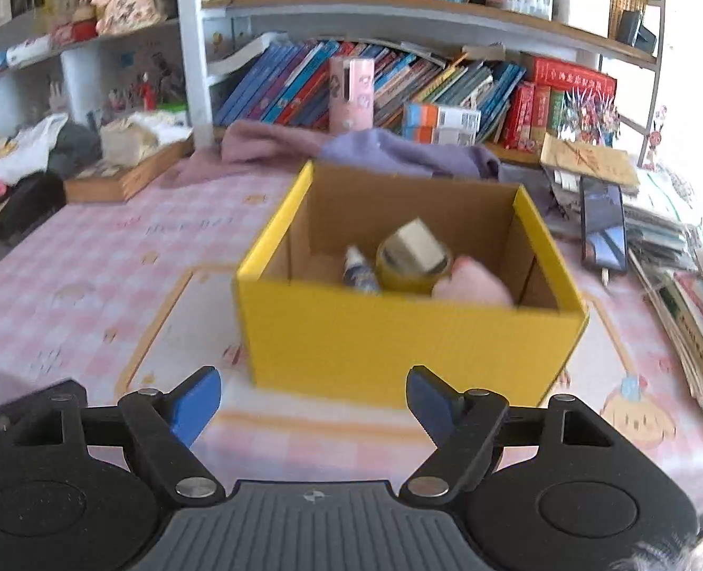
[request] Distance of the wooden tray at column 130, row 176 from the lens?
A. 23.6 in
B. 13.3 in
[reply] A
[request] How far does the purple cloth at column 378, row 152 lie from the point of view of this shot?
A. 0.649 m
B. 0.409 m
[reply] A
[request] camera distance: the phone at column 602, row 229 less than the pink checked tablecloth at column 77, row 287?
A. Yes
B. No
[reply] B
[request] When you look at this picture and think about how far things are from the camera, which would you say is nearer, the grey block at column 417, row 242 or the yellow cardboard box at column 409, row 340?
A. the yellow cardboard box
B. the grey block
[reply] A
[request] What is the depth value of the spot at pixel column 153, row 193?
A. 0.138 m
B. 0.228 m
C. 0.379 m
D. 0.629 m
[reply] D
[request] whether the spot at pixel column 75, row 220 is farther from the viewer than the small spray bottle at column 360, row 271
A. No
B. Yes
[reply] B
